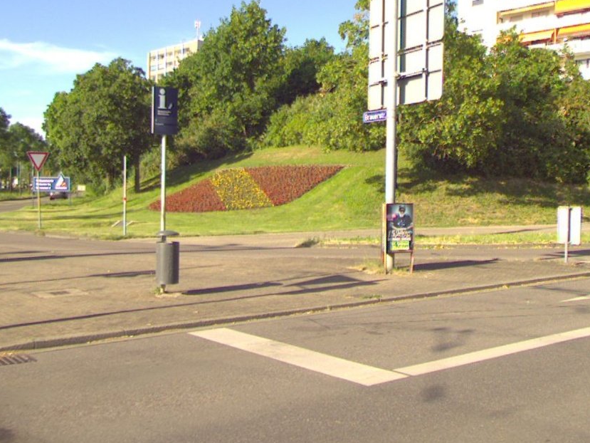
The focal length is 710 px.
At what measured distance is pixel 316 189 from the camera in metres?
36.5

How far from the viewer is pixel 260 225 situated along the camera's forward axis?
29.9 metres

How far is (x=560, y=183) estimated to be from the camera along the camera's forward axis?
38443 millimetres

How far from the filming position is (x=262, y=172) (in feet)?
134

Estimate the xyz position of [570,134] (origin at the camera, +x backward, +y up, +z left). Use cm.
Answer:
(-4031, 469, -1540)

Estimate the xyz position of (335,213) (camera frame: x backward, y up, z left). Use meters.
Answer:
(-32.53, 0.36, -1.82)

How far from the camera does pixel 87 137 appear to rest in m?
45.3

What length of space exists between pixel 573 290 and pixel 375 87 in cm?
544

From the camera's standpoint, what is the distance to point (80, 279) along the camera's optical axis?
39.1 feet

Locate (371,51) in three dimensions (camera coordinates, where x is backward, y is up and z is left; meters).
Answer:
(-14.42, 3.34, -1.55)

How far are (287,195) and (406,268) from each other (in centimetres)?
2256

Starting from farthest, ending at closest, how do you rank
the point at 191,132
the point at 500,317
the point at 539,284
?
1. the point at 191,132
2. the point at 539,284
3. the point at 500,317

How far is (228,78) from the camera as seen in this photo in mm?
47571

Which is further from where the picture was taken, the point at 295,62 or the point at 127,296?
the point at 295,62

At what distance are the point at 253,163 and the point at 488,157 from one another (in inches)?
561

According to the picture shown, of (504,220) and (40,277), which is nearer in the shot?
(40,277)

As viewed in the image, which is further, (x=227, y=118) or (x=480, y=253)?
(x=227, y=118)

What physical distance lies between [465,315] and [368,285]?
2.60 meters

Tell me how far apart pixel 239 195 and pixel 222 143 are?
13566 mm

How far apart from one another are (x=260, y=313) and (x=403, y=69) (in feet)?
20.7

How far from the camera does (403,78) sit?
1355 cm

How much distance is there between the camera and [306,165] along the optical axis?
4066 centimetres

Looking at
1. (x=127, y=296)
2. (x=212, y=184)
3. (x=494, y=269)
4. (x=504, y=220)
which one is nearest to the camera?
(x=127, y=296)
